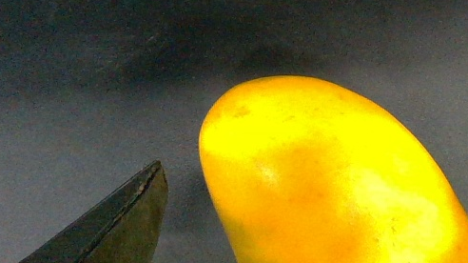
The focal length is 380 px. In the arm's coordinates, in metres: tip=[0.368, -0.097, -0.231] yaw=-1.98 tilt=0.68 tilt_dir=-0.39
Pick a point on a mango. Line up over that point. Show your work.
Mango: pixel (341, 214)
Where the gripper would land: (312, 170)
Gap right in the picture ≈ 0.004 m
Gap up in the picture ≈ -0.008 m
Picture right, in the arm's axes = (cos(yaw), sin(yaw)) = (cos(-1.98), sin(-1.98)) = (-0.398, -0.917)
Picture up, in the arm's axes = (-sin(yaw), cos(yaw)) = (0.917, -0.398)
Move = gap right * picture right + gap up * picture up = 0.004 * (-0.398, -0.917) + (-0.008) * (0.917, -0.398) = (-0.009, 0.000) m
Goal = tip + move = (0.368, -0.097) + (-0.009, 0.000) = (0.359, -0.097) m
Length of the move = sqrt((-0.009)^2 + 0.000^2) = 0.009 m
Lined up to begin with (within 0.02 m)? 0.009 < 0.02, so yes
